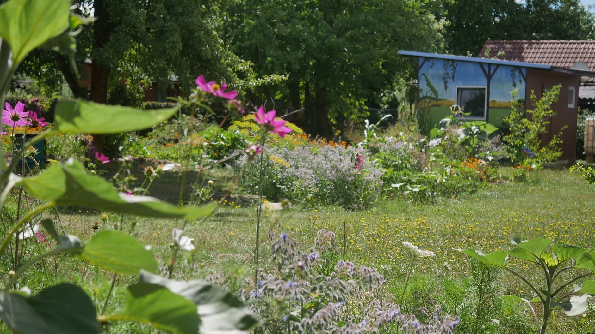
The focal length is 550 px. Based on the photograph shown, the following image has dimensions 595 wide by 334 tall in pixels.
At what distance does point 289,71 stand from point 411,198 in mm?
14147

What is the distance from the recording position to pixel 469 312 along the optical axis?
10.1 ft

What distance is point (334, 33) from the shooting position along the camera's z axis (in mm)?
21961

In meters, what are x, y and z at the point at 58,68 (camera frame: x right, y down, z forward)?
(-4.99, -2.05, 11.46)

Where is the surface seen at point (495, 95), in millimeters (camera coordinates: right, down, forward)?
(6515, -2350, 18085)

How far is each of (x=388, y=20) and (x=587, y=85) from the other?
437 inches

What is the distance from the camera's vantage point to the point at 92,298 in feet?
5.30

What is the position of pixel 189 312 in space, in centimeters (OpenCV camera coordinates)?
(-12, 16, 60)

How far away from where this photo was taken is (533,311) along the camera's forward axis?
2492 millimetres

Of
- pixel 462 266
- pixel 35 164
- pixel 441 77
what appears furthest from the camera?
pixel 441 77

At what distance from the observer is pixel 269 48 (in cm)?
2056

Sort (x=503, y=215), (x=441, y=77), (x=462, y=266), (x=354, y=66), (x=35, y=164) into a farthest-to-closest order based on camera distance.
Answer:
1. (x=354, y=66)
2. (x=441, y=77)
3. (x=503, y=215)
4. (x=462, y=266)
5. (x=35, y=164)

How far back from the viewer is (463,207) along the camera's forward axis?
862cm

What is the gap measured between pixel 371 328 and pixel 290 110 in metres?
19.5

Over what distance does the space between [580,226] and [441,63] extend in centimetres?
1232

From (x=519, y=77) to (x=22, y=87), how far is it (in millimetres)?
14610

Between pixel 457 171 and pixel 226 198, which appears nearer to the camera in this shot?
pixel 226 198

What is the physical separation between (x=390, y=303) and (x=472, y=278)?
0.53 m

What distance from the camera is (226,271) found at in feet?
7.10

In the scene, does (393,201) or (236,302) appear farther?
(393,201)

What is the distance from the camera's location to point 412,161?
11451mm

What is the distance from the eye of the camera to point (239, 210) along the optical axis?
7845mm

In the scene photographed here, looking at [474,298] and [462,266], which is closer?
[474,298]
